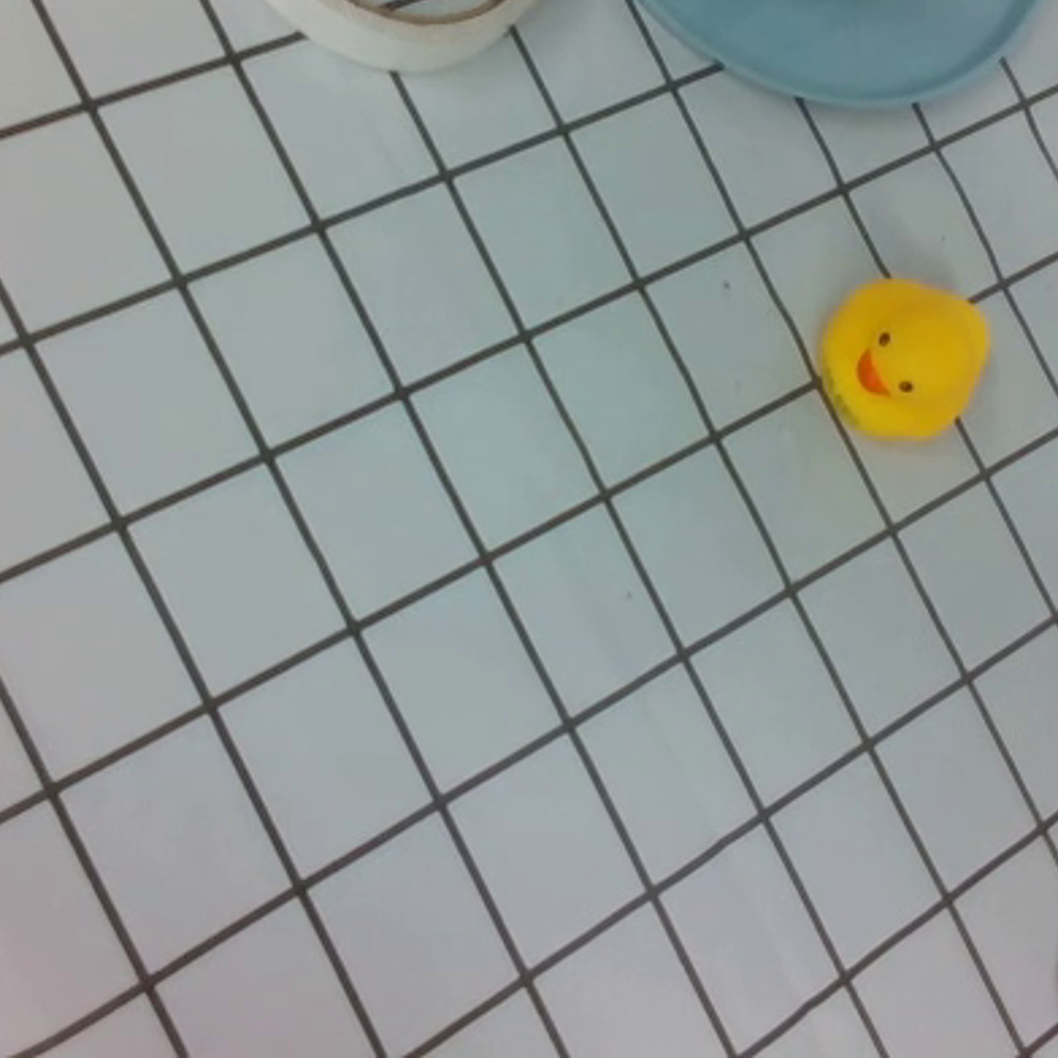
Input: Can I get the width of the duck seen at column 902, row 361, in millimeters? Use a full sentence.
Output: The physical width of the duck seen at column 902, row 361 comes out to 46 mm.
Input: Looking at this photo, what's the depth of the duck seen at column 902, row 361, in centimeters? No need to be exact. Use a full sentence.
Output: Measured from the camera, the duck seen at column 902, row 361 is 45 cm away.
